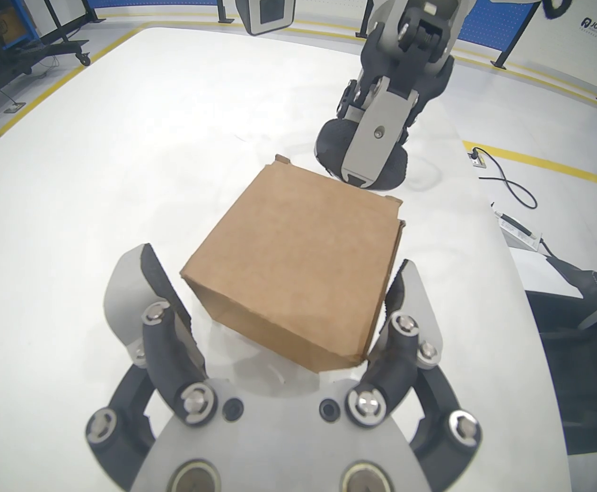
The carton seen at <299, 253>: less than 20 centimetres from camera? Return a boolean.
True
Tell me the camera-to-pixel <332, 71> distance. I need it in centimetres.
About 39.7 centimetres
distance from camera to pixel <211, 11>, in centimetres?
About 215.1 centimetres
